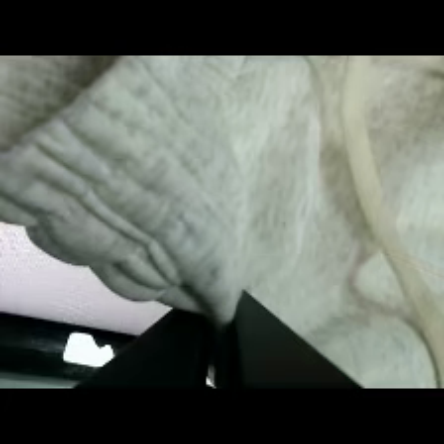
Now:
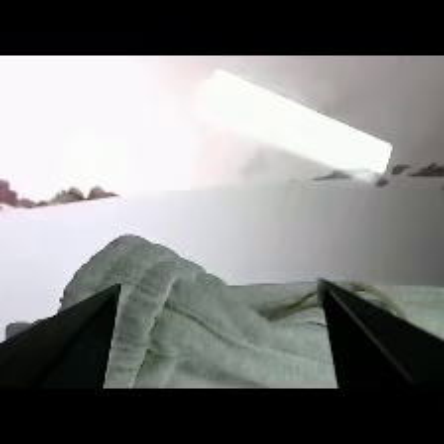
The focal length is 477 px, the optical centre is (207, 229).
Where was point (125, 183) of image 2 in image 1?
out of view
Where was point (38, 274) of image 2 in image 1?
out of view
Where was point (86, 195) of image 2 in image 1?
out of view
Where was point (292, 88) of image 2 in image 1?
out of view
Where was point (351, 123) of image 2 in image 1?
out of view
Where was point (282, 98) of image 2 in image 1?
out of view
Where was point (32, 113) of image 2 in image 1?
out of view
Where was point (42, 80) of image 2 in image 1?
out of view
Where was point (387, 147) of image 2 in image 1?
out of view
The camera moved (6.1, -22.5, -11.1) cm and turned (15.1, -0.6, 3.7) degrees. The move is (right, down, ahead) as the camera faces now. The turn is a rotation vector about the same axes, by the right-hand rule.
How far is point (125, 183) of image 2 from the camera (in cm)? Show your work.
Match in image 1: out of view, so can't triangulate
Depth ≈ 32.7 cm
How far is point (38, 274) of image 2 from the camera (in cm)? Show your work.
Match in image 1: out of view, so can't triangulate
Depth ≈ 31.4 cm
